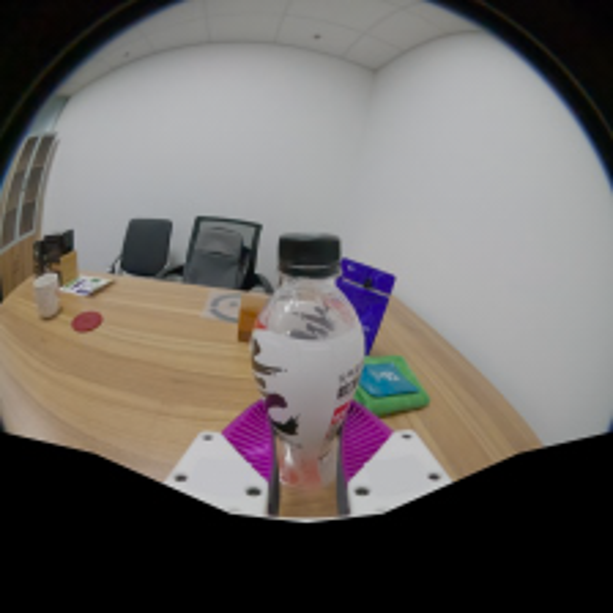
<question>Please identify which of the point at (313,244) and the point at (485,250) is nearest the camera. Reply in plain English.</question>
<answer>The nearer to the camera, of the point at (313,244) and the point at (485,250), is the point at (313,244).</answer>
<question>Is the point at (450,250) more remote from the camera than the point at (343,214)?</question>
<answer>nope</answer>
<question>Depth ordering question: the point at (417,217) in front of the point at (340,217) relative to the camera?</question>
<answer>yep</answer>
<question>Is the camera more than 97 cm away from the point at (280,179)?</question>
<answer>yep</answer>
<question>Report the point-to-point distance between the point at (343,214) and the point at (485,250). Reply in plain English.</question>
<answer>The estimated distance from the point at (485,250) to the point at (343,214) is 129.1 cm.</answer>
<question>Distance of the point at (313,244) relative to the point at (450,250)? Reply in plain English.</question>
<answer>The vector from the point at (450,250) to the point at (313,244) has a length of 89.1 cm.</answer>
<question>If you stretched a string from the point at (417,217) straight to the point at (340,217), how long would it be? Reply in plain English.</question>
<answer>The segment joining the point at (417,217) and the point at (340,217) has a length of 88.0 cm.</answer>
